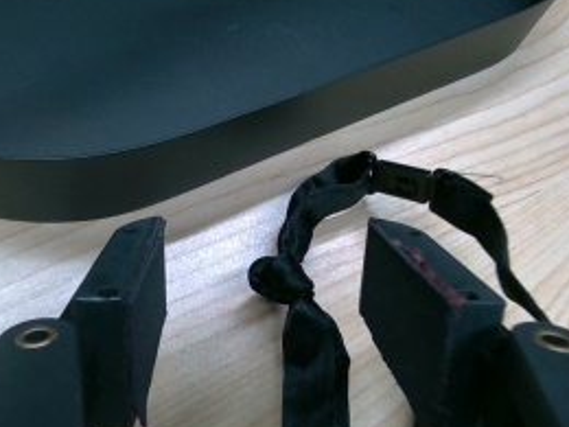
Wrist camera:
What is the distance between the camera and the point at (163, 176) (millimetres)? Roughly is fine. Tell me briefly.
129 mm from the camera.
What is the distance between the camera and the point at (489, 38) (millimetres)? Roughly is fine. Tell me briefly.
183 mm from the camera.
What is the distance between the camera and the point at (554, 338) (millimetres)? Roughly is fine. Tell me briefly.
71 mm from the camera.
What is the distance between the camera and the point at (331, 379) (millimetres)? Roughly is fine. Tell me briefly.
119 mm from the camera.
